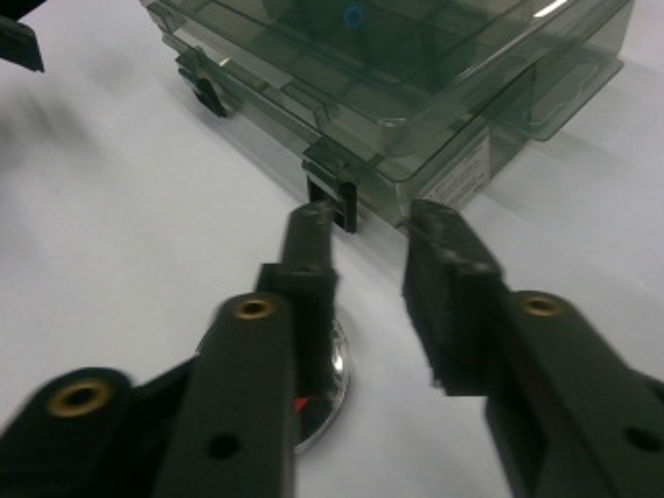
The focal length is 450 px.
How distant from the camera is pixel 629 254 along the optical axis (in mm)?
149

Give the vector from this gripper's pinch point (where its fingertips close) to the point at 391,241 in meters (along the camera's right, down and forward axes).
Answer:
(0.014, -0.009, 0.069)

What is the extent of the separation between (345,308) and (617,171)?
114 millimetres

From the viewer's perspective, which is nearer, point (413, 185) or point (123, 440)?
point (123, 440)

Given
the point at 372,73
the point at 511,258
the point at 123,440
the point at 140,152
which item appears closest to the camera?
the point at 123,440

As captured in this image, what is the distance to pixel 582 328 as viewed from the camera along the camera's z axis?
0.07 m

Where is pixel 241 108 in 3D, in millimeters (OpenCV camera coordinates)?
(-46, -72, 233)

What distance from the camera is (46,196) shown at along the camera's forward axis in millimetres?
276

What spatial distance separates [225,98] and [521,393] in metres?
0.22

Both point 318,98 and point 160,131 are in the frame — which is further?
point 160,131

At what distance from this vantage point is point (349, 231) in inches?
7.20

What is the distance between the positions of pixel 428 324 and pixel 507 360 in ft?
0.07

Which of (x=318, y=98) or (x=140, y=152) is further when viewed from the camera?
(x=140, y=152)

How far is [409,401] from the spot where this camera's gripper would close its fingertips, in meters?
0.06

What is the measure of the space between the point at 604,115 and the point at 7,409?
28.4 cm

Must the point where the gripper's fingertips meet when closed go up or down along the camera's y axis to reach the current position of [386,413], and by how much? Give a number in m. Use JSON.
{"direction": "down", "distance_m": 0.048}

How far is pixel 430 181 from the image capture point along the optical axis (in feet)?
0.48

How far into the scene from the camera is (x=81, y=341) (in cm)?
20.6

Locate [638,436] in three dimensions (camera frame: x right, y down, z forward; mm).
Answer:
(35, 22, 51)

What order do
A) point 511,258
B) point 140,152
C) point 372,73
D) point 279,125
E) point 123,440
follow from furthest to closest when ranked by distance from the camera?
point 140,152, point 372,73, point 279,125, point 511,258, point 123,440

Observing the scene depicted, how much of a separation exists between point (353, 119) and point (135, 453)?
0.11 meters

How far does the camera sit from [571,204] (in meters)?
0.17

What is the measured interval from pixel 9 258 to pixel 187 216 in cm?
11.7

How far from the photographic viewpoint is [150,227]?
0.23 meters

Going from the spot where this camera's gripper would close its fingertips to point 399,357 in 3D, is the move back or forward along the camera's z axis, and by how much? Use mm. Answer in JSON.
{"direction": "forward", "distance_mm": 43}

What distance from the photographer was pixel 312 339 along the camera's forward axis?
0.08 meters

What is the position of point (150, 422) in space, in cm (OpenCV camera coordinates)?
(-2.6, 2.5, 6.6)
